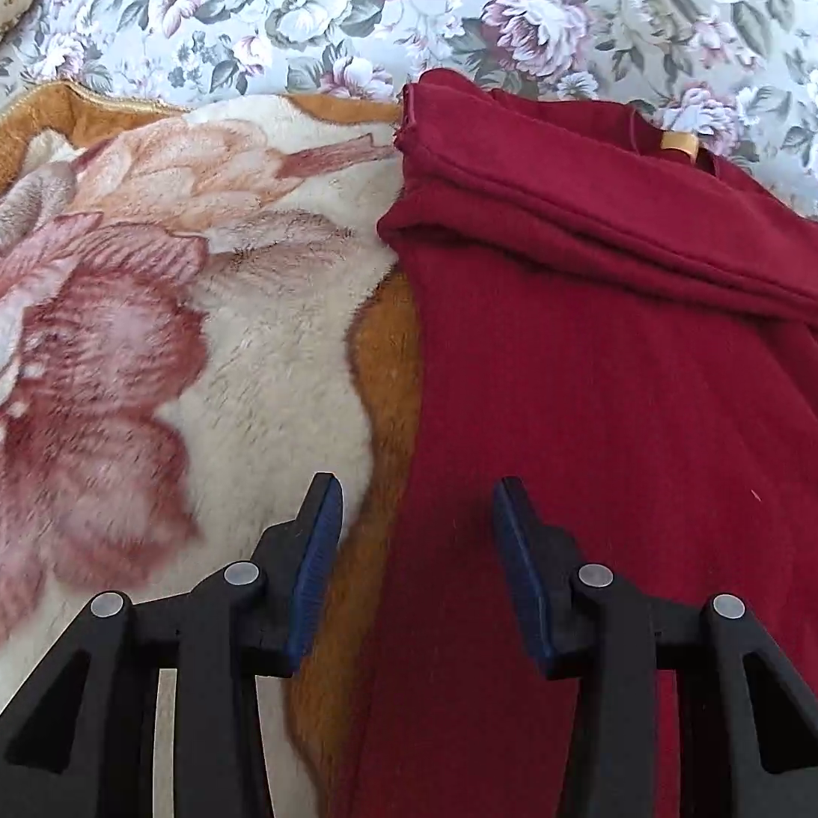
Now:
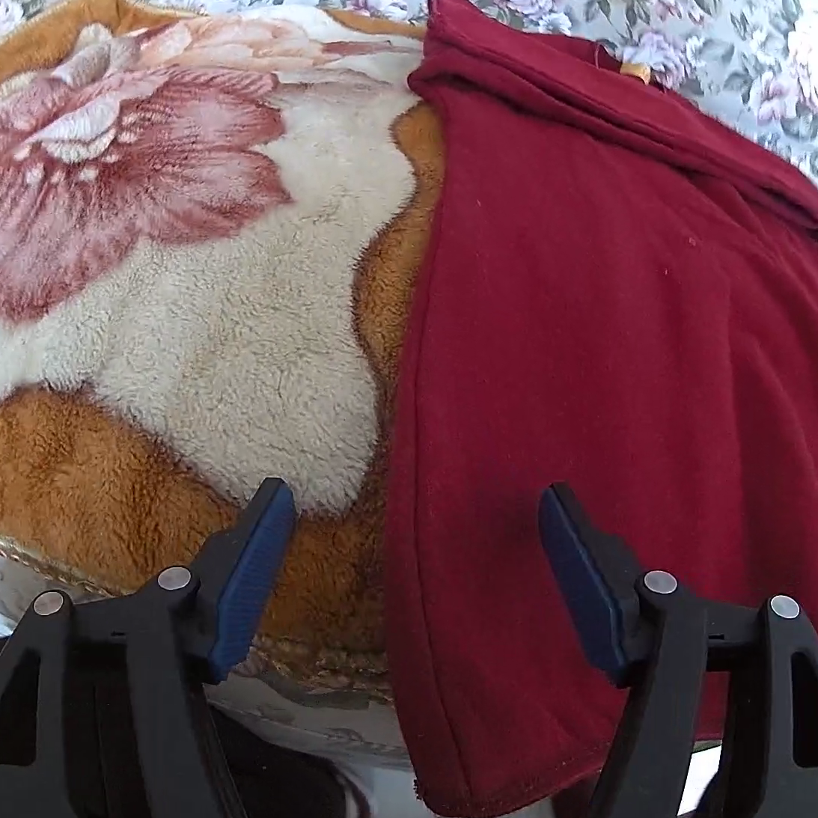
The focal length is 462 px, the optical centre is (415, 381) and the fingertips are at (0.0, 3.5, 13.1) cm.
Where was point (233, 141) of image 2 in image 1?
[137, 397]
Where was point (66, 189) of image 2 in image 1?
out of view
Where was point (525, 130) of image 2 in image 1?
[537, 309]
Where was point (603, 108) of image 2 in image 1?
[648, 245]
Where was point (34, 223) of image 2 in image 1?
out of view
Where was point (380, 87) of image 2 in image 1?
[341, 242]
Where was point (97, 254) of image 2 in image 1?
[12, 593]
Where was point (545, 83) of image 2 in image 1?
[572, 220]
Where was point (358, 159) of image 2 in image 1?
[295, 422]
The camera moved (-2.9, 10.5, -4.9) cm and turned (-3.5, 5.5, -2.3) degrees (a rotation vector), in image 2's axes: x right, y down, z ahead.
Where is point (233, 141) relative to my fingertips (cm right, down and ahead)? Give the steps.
Match in image 1: (137, 397)
Lens distortion: too large to triangulate
Depth ~ 18.4 cm
Right of the camera ~ -8.5 cm
Down from the camera ~ -11.2 cm
Offset = (right, down, depth) - fingertips = (-8.5, -11.2, 18.4) - (0.0, 3.5, 13.1) = (-8.5, -14.7, 5.3) cm
Between the fingers? no
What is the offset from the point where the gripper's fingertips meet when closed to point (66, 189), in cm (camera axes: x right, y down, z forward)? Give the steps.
Match in image 1: out of view, so can't triangulate
Depth ~ 15.0 cm
Right of the camera ~ -15.6 cm
Down from the camera ~ -8.6 cm
Offset = (right, down, depth) - fingertips = (-15.6, -8.6, 15.0) - (0.0, 3.5, 13.1) = (-15.6, -12.1, 1.9) cm
Between the fingers? no
